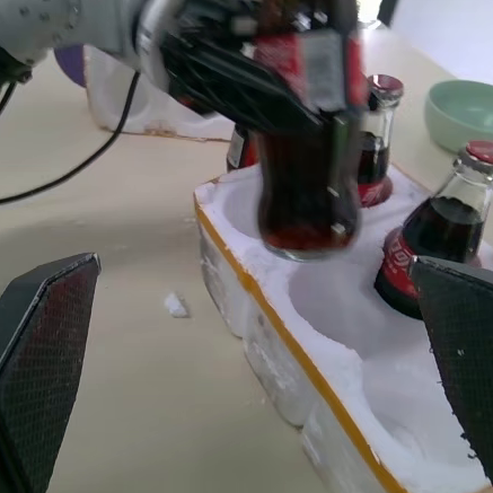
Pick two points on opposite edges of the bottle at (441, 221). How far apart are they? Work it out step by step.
Actual size ≈ 4.5 cm
Endpoints: (421, 204), (476, 251)
Size in pixels = √((476 − 421)² + (251 − 204)²) = 72 px
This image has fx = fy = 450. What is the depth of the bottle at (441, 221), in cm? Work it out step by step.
Depth = focal length × actual size / size in pixels = 450 × 4.5 / 72 = 28.1 cm
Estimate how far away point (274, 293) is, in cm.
29.5
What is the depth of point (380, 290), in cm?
31.4
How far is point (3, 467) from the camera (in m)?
0.062
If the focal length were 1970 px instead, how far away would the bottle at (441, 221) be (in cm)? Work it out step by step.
Depth = focal length × actual size / size in pixels = 1970 × 4.5 / 72 = 123.1 cm
